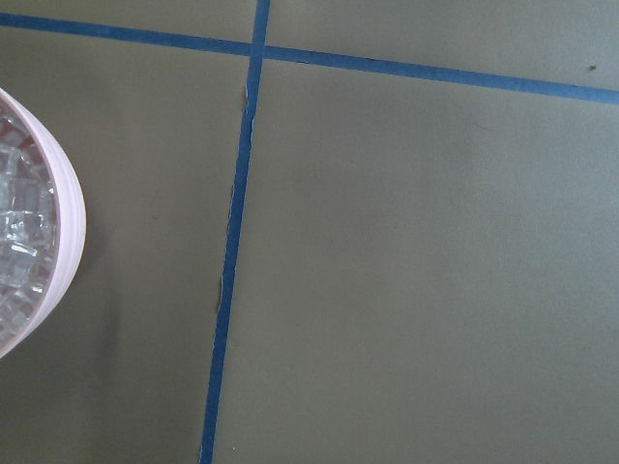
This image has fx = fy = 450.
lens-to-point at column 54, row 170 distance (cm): 25.8
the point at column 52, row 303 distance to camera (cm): 27.9
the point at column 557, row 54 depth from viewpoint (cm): 34.9
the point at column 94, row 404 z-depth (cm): 35.4
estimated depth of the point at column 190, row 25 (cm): 34.7
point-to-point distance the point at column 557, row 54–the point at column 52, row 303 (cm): 40.5
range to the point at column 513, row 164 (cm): 35.1
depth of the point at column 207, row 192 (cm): 35.0
